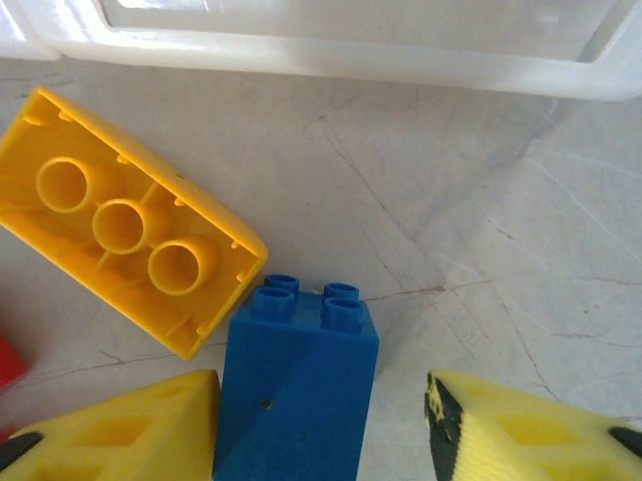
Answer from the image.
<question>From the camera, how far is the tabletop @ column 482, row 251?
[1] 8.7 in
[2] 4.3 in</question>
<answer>2</answer>
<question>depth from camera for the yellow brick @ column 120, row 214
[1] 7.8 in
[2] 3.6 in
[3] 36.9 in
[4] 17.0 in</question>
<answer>2</answer>
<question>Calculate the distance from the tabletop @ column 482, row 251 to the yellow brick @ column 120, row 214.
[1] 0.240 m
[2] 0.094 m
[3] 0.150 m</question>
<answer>2</answer>
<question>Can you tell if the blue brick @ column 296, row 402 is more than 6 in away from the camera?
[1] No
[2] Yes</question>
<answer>1</answer>
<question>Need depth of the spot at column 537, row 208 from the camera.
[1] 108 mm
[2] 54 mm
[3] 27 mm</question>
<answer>1</answer>
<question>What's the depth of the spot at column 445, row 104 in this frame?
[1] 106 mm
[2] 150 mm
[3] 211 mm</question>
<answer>1</answer>
